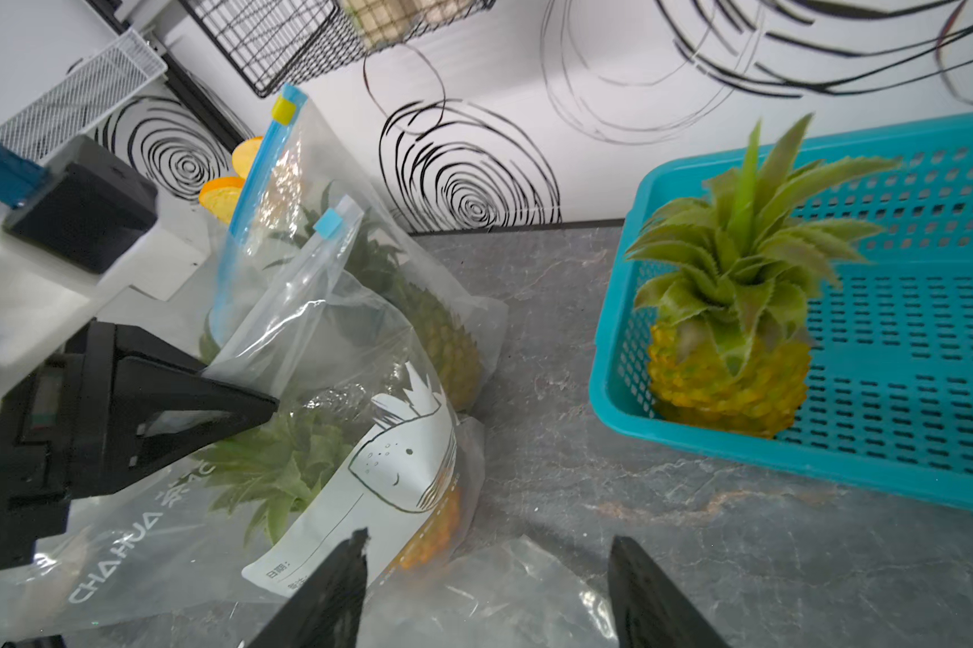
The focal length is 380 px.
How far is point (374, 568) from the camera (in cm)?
25.8
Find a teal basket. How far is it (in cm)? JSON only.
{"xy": [919, 417], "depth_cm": 26.8}
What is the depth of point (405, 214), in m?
0.719
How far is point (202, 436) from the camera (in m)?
0.206
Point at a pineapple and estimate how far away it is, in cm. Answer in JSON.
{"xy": [749, 259], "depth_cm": 18.3}
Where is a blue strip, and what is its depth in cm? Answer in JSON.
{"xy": [276, 138], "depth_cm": 24.5}
